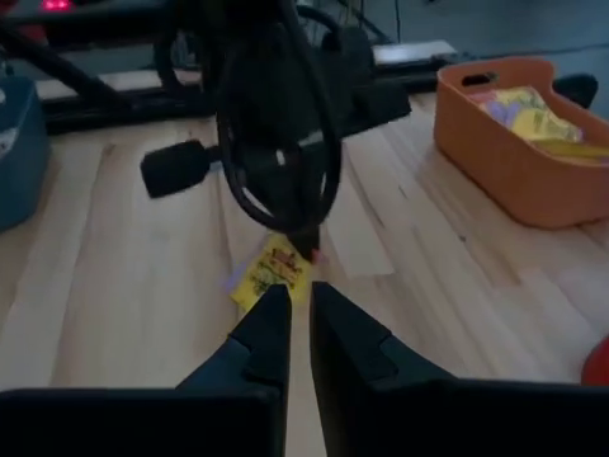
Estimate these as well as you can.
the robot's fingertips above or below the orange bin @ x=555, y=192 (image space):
Below.
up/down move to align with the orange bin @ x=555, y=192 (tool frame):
3.3 centimeters down.
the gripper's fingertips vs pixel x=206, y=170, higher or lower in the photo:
Lower.
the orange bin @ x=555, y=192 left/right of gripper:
Right.
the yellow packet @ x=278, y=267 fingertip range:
22.0 centimeters.
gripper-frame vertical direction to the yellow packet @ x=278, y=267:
Down.
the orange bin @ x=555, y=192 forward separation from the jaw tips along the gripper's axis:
23.2 centimeters.
